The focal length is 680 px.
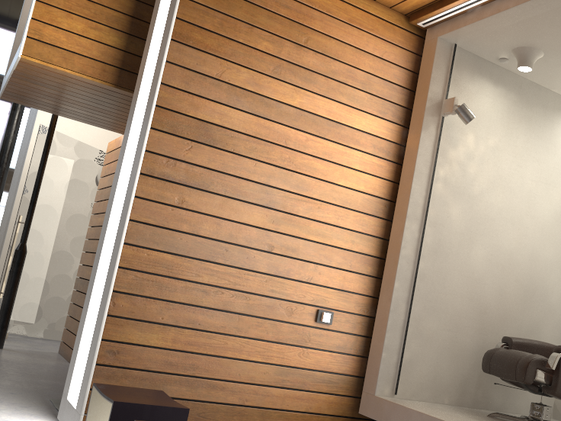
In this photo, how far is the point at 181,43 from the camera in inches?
157

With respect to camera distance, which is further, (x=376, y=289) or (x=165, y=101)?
(x=376, y=289)

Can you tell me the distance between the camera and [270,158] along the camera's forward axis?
4.21 meters

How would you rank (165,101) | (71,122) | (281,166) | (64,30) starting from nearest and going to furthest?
(165,101)
(281,166)
(64,30)
(71,122)

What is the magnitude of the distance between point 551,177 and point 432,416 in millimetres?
2282

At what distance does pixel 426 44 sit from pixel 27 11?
3606 millimetres

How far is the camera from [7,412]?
4.05 metres

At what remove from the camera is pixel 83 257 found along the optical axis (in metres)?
7.11

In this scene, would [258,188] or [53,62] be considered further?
[53,62]

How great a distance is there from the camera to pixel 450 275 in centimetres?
460

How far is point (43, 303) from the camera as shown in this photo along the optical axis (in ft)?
25.3

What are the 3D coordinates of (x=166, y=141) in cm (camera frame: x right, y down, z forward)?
(-65, -40, 392)

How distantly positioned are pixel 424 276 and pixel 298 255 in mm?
903

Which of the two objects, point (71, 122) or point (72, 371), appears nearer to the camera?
point (72, 371)

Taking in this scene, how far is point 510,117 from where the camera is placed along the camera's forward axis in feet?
16.1

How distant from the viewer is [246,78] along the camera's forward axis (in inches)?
164

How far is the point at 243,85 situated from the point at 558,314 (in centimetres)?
297

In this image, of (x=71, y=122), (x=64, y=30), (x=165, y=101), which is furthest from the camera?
(x=71, y=122)

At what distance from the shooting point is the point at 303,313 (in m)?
4.28

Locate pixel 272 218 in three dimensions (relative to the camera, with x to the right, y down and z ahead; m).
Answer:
(-0.05, 0.05, 4.20)

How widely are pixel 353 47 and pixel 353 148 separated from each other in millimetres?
674

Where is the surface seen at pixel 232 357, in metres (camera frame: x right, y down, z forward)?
(-0.29, 0.88, 4.05)

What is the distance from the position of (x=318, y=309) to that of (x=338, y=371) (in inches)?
17.4
